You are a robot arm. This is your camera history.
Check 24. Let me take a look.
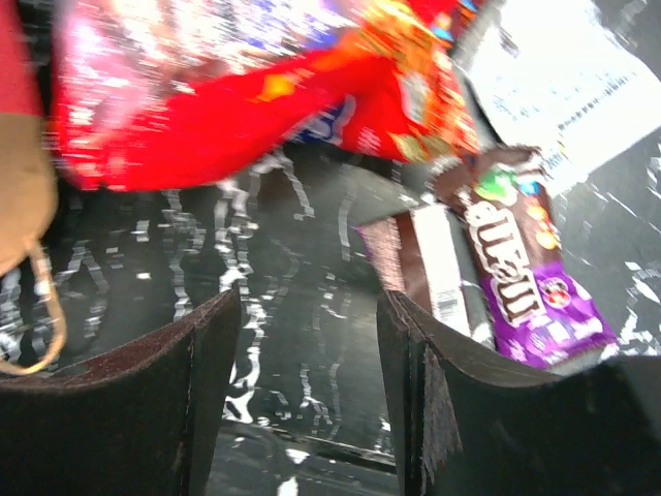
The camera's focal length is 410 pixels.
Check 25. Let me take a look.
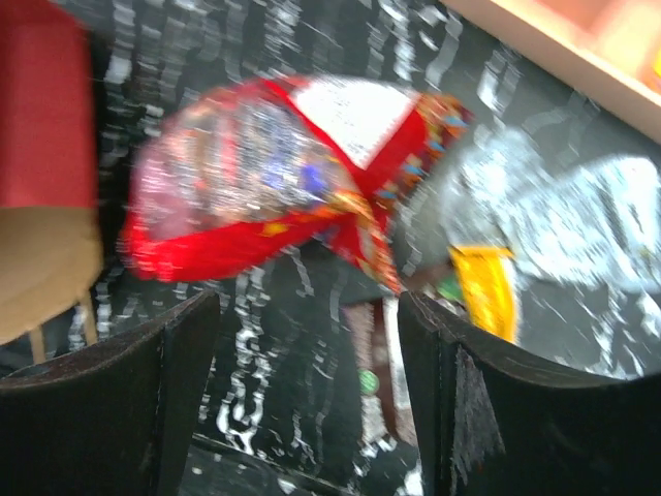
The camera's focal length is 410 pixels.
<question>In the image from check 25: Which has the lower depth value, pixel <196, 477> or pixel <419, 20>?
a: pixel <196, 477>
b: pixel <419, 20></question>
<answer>b</answer>
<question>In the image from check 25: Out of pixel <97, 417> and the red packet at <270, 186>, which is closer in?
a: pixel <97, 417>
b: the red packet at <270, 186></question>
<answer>a</answer>
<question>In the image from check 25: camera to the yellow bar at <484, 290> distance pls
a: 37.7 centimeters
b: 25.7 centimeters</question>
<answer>b</answer>
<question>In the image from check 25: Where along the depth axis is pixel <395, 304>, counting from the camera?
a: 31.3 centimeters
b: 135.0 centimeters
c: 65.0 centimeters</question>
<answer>a</answer>
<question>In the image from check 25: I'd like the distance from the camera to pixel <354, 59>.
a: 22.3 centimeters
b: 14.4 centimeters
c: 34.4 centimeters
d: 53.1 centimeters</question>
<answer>c</answer>
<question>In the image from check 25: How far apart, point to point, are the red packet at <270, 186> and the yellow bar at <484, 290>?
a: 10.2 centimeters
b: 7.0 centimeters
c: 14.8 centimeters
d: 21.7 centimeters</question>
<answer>c</answer>
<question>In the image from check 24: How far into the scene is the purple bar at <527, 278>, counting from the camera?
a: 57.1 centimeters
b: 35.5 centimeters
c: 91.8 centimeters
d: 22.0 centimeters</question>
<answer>d</answer>
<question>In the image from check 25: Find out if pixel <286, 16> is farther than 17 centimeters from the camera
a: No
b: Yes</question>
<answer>b</answer>
